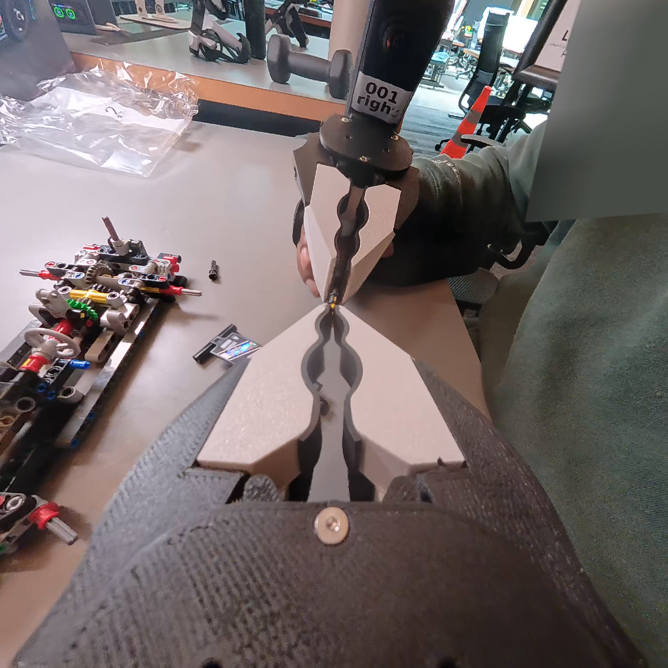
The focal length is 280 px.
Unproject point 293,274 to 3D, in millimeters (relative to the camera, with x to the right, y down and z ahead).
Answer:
(-42, -62, 291)

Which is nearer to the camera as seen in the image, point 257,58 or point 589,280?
point 589,280

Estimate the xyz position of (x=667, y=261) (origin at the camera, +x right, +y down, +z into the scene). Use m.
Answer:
(0.186, -0.041, 0.157)

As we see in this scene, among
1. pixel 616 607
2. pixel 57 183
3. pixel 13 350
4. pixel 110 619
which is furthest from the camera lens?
pixel 57 183

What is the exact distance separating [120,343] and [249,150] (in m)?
0.42

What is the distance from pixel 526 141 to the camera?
30.9 centimetres

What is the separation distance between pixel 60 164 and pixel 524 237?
1.954 feet

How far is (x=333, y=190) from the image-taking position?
0.19m

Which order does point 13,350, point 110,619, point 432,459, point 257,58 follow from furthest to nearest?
point 257,58 > point 13,350 > point 432,459 > point 110,619

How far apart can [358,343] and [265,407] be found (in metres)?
0.04

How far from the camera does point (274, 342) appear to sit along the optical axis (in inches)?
4.10

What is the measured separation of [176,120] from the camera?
1.425ft

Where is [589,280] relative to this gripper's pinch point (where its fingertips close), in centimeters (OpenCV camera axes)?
(17.5, -2.2, 3.9)

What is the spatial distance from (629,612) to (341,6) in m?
0.82

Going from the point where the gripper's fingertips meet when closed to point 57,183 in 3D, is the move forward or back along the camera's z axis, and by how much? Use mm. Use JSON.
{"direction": "forward", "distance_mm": 178}

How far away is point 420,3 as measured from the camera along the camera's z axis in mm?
146

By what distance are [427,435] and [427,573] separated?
0.03 meters

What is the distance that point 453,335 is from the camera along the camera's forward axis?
26.8 cm

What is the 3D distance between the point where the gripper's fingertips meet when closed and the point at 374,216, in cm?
7.8

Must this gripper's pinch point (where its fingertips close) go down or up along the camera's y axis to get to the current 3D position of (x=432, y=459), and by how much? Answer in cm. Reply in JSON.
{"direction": "down", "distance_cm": 4.4}

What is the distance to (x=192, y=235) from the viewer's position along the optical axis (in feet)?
1.00

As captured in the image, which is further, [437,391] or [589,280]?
[589,280]

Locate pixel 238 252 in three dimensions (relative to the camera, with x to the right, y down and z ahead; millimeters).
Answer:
(-102, -88, 300)

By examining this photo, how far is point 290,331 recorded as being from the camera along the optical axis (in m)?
0.11

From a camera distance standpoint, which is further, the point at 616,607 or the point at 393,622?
the point at 616,607

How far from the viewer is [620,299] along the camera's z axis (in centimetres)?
17.1

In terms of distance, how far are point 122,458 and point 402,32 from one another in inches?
11.55
